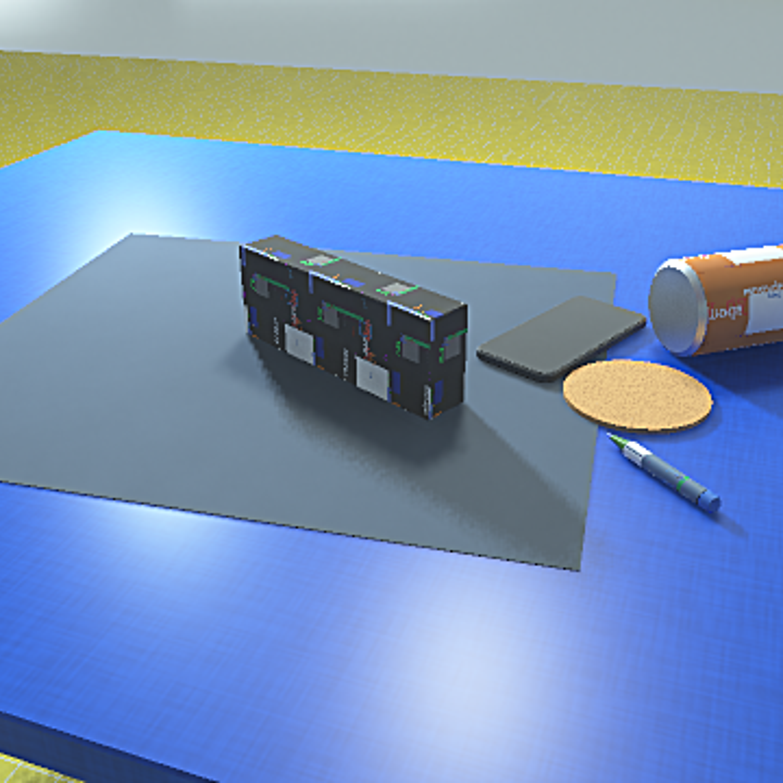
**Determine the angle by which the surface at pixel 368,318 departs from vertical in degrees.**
0 deg.

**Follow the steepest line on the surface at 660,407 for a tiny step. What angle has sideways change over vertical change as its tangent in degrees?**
90 deg.

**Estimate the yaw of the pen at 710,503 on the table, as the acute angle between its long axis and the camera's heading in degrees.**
30 deg.

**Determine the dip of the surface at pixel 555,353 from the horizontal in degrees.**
0 deg.

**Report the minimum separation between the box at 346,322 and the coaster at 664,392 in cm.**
7 cm.

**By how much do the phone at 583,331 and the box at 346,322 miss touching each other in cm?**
6 cm.

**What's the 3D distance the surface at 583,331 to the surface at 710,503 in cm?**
24 cm.

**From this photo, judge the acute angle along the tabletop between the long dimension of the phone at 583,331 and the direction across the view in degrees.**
47 deg.

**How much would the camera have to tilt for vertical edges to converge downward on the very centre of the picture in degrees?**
62 deg.

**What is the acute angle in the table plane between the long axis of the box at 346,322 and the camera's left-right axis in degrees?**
45 deg.

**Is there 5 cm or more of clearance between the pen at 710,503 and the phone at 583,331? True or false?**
True.

